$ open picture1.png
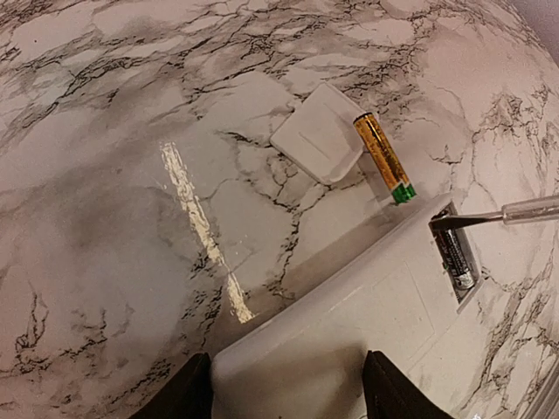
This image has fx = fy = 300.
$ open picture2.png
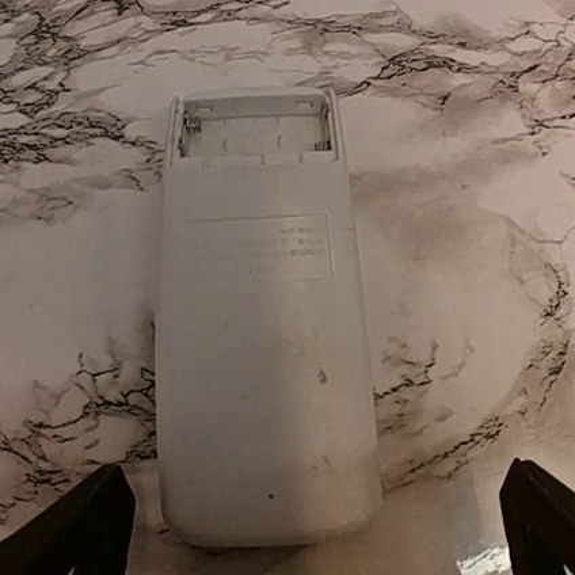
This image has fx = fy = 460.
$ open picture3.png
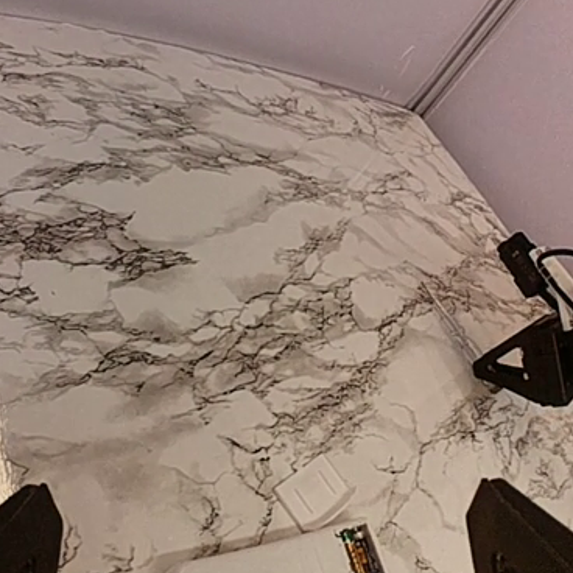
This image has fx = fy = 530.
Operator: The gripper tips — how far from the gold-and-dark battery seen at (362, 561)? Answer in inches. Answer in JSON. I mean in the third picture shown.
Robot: {"estimate_in": 8.5}
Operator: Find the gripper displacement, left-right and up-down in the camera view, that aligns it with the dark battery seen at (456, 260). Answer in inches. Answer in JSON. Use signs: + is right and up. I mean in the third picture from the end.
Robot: {"right_in": 3.1, "up_in": 0.7}
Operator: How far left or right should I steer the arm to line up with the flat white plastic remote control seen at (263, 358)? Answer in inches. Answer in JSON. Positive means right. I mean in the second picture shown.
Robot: {"right_in": -0.5}
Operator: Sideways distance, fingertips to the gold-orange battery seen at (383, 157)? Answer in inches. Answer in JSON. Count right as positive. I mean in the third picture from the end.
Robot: {"right_in": 1.7}
